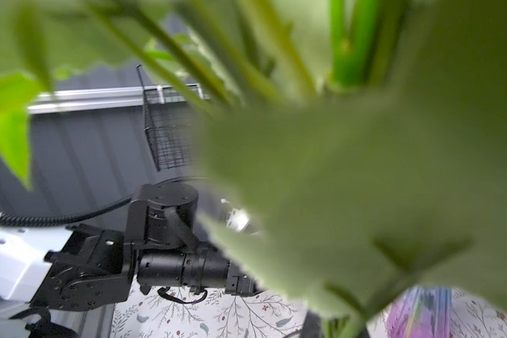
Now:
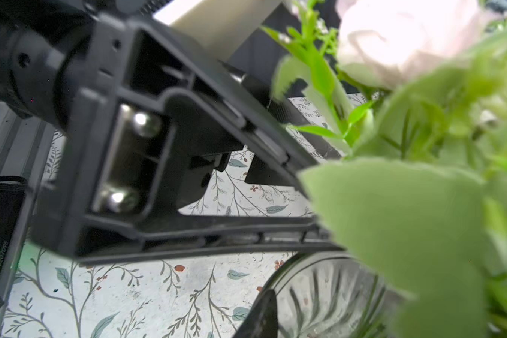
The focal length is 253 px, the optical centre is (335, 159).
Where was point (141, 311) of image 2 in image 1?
out of view
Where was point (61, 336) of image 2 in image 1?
out of view
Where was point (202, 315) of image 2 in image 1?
out of view
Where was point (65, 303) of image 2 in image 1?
out of view
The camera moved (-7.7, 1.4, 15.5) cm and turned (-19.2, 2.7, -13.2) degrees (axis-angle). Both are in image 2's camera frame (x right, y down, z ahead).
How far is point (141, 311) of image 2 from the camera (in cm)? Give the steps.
Match in image 1: out of view, so can't triangulate
Estimated depth ≈ 27.2 cm
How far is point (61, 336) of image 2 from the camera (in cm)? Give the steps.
Match in image 1: out of view, so can't triangulate
Estimated depth ≈ 24.5 cm
